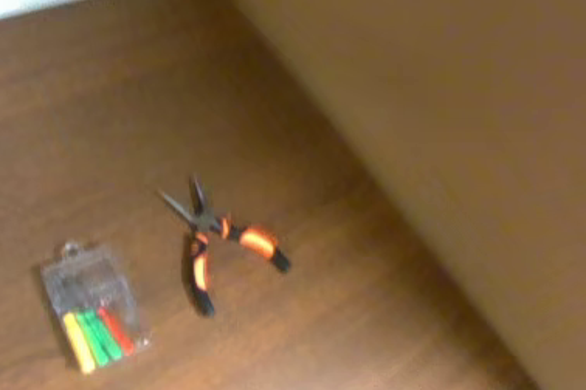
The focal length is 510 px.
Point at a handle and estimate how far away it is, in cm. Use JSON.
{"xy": [250, 237], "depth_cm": 56.5}
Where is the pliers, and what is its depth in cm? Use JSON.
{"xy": [210, 223], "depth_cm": 56.7}
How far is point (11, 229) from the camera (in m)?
0.515
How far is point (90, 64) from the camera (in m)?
0.631
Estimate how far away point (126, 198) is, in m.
0.561
